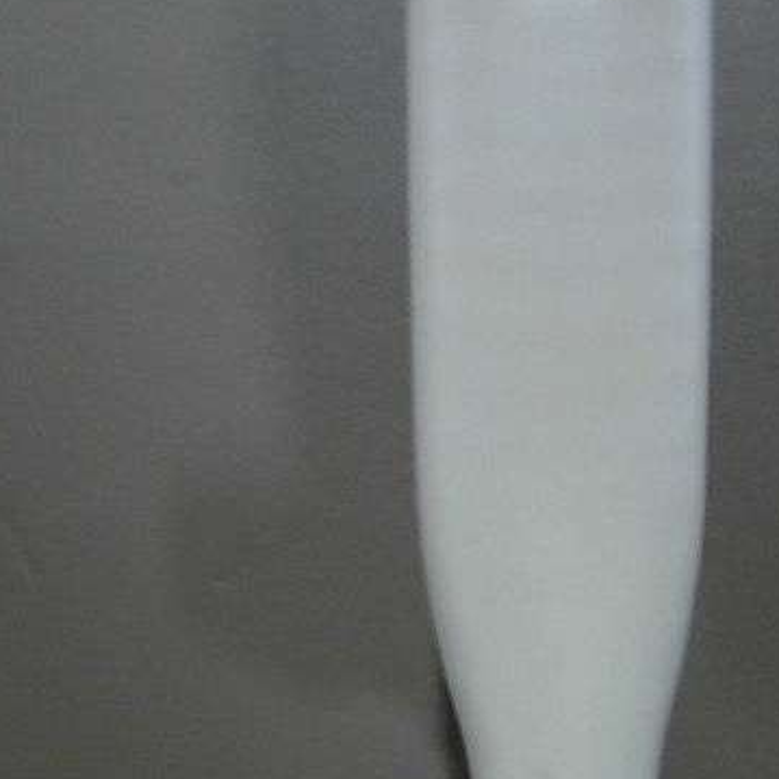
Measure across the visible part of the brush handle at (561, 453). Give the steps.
Physical size ≈ 4.0 cm
Edge pixels: (419, 453), (704, 453)
Size in the image = 704 - 419 = 285 px
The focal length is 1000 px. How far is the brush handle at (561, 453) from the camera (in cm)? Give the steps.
Depth = focal length * physical size / size in the image = 1000 * 4.0 / 285 = 14.0 cm
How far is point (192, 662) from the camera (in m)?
0.233
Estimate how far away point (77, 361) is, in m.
0.231
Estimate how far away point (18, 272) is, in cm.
23.1
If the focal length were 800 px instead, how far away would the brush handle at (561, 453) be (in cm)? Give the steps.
Depth = focal length * physical size / size in the image = 800 * 4.0 / 285 = 11.2 cm
